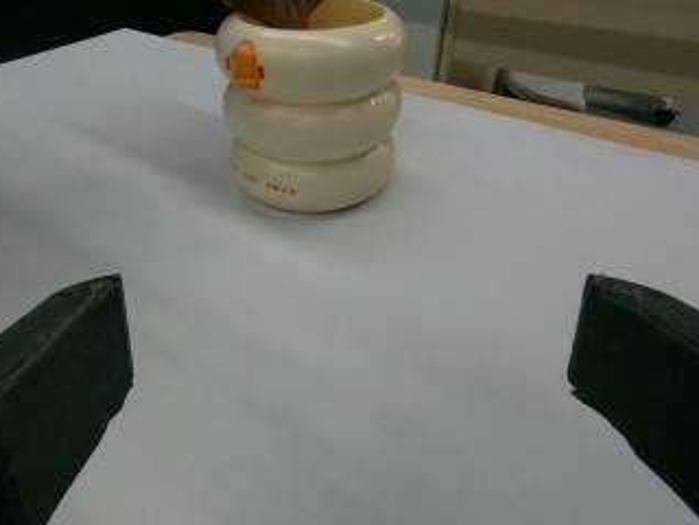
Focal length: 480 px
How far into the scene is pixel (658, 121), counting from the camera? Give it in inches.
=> 71.8 in.
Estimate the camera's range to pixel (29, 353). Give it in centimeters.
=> Depth: 5.8 cm.
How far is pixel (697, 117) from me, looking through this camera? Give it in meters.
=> I'd estimate 1.883 m.
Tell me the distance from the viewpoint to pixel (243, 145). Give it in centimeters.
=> It's roughly 26.8 cm from the lens.
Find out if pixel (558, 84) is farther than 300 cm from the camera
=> no
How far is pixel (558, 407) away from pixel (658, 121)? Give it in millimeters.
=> Close to 2021 mm.
